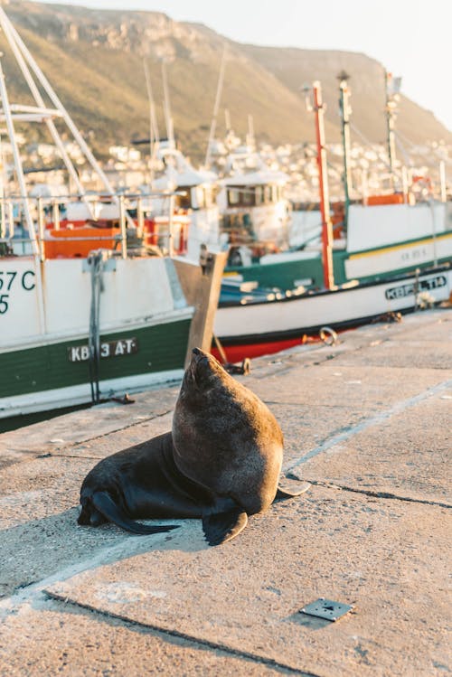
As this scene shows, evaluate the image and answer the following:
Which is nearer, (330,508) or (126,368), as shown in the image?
(330,508)

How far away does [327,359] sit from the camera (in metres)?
10.3

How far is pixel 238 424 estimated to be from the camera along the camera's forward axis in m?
4.47

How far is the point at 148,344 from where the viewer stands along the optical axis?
10008 millimetres

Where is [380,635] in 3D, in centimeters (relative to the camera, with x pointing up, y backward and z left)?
(-113, -324, -59)

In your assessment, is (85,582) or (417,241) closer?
(85,582)

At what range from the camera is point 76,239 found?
10062mm

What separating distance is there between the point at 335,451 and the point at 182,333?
177 inches

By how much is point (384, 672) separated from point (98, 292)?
7068 mm

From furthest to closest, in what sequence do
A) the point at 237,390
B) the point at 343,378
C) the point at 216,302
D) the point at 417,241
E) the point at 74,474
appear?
the point at 417,241 → the point at 216,302 → the point at 343,378 → the point at 74,474 → the point at 237,390

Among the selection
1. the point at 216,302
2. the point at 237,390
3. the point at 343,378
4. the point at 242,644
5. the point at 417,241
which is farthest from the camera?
the point at 417,241

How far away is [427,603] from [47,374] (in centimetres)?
671

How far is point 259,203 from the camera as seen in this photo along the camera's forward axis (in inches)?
883

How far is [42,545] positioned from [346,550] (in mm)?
1550

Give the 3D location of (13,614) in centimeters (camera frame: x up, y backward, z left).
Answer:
(-115, -357, 89)

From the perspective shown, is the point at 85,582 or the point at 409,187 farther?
the point at 409,187

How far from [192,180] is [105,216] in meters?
7.96

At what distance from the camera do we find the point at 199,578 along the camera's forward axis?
3.82 meters

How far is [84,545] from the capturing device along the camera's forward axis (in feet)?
14.2

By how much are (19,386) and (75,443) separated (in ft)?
10.1

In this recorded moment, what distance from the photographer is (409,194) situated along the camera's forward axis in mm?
19891

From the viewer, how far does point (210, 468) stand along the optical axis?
444 cm

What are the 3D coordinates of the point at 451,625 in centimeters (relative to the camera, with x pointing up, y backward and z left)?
(-111, -329, -87)
